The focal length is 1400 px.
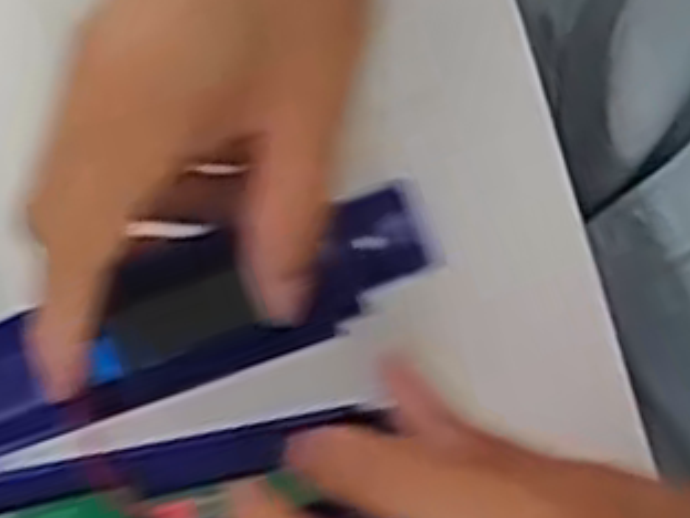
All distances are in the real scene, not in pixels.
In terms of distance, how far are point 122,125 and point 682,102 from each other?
19.3cm

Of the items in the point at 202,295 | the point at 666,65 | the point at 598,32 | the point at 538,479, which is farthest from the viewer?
the point at 598,32

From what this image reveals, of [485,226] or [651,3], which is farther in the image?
[485,226]

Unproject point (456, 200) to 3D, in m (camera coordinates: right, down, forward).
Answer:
(0.044, -0.023, 0.559)

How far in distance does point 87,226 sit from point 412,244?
0.09 metres

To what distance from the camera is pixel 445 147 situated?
557 mm

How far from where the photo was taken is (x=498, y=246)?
1.833ft

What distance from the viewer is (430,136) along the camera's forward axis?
0.56 metres

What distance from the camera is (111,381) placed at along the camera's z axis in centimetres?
37.7

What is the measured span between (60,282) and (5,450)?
0.05 m

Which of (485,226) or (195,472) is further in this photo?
(485,226)

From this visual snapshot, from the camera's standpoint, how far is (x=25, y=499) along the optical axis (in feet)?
1.24

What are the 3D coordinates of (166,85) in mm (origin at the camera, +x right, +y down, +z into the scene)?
(-43, -42, 335)

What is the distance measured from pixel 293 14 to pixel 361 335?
0.09 metres

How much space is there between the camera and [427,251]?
0.38 metres

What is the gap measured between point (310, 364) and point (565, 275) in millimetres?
210

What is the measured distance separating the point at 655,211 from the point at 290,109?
18.3 cm

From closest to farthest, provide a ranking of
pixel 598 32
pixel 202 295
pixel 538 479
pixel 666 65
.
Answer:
1. pixel 538 479
2. pixel 202 295
3. pixel 666 65
4. pixel 598 32

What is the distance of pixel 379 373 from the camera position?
1.196ft

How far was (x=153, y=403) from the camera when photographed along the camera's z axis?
1.231 ft

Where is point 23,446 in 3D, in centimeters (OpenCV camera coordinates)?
(-8.7, 5.1, 37.7)

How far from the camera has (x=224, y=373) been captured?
0.37 meters

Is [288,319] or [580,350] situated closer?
[288,319]
